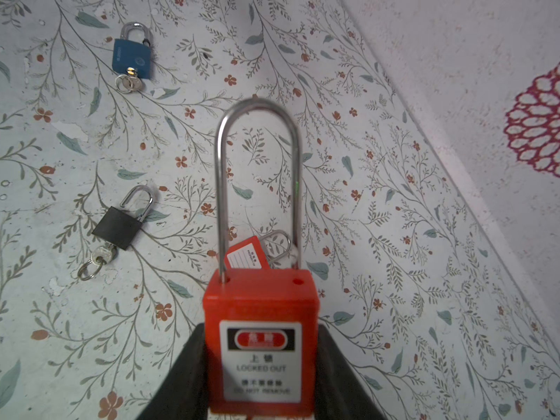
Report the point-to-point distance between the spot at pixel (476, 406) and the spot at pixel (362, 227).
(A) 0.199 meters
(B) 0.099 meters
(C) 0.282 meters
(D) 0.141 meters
(C)
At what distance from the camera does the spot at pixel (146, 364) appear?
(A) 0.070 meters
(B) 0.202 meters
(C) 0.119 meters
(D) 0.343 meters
(B)
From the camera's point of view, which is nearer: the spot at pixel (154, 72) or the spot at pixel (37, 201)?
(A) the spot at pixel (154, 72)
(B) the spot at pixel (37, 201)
(B)
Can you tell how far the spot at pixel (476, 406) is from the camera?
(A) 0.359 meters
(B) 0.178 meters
(A)
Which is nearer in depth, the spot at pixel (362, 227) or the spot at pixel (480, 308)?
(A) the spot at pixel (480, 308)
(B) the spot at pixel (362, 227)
(B)
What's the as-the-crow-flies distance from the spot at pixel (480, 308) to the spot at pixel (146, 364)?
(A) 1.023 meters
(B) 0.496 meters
(B)
